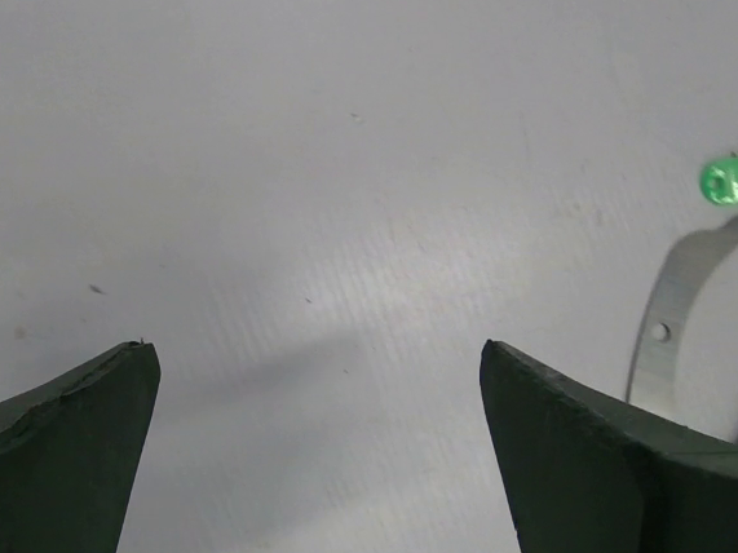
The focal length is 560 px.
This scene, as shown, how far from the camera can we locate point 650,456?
0.256 ft

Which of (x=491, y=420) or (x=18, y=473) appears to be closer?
(x=18, y=473)

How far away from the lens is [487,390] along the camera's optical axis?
0.147 metres

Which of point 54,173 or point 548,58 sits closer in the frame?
point 54,173

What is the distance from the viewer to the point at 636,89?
0.291 metres

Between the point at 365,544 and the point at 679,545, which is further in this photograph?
the point at 365,544

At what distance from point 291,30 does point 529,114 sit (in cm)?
12.2

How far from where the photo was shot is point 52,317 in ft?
0.797

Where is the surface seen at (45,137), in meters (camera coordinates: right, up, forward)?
(-0.150, 0.065, 0.249)

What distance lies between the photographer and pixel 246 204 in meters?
0.260

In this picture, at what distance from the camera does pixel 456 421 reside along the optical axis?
267mm

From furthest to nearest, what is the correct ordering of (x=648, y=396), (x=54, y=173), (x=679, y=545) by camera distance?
1. (x=648, y=396)
2. (x=54, y=173)
3. (x=679, y=545)

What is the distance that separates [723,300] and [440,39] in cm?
18.9

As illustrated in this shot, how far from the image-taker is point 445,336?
26.9cm

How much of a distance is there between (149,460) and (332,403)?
0.285ft

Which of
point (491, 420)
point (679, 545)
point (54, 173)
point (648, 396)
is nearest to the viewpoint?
point (679, 545)

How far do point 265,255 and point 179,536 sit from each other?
13.3 cm

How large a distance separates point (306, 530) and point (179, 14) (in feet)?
0.816

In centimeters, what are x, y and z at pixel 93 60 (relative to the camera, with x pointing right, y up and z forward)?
(-13.0, 10.2, 25.4)

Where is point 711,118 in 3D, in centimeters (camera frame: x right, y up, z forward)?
(17.1, 7.9, 29.5)

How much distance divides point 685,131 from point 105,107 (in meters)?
0.283

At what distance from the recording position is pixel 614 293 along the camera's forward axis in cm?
28.2

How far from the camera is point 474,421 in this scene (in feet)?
0.880
